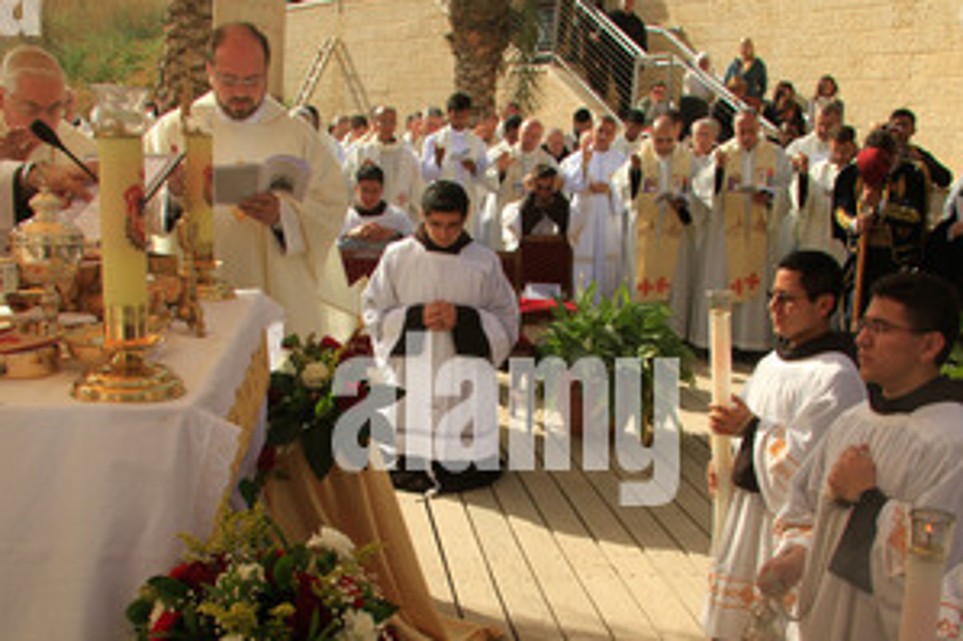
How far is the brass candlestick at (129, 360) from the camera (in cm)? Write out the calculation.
Edge pixels: (73, 389), (184, 389)
True size ≈ 22.0 cm
Size in the image = 184 − 73 = 111 px
Focal length ≈ 1140 px
Distance = focal length × true size ÷ size in the image = 1140 × 22.0 ÷ 111 = 225.9 cm
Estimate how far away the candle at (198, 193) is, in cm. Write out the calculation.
Edge pixels: (198, 127), (199, 259)
True size ≈ 38.2 cm
Size in the image = √((199 − 198)² + (259 − 127)²) = 132 px
Distance = focal length × true size ÷ size in the image = 1140 × 38.2 ÷ 132 = 329.9 cm
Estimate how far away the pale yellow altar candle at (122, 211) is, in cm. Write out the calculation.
Edge pixels: (119, 136), (125, 307)
True size ≈ 34.8 cm
Size in the image = √((125 − 119)² + (307 − 136)²) = 171 px
Distance = focal length × true size ÷ size in the image = 1140 × 34.8 ÷ 171 = 232.0 cm
